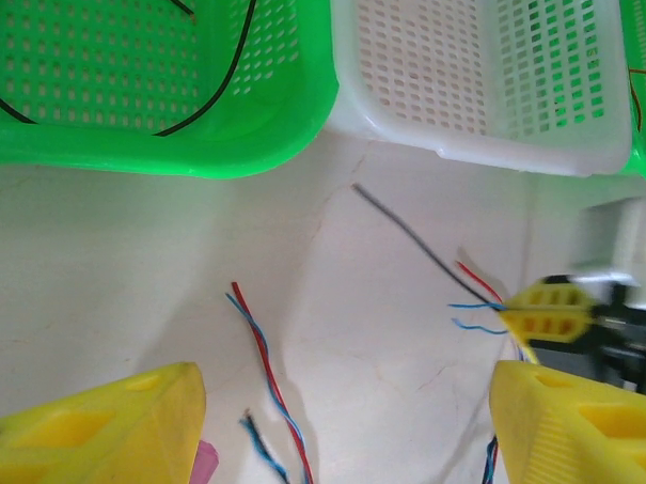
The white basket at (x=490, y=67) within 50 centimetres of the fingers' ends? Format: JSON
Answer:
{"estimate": true}
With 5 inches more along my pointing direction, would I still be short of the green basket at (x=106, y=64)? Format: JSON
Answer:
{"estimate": true}
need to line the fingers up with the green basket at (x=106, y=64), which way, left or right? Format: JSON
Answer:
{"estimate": "left"}
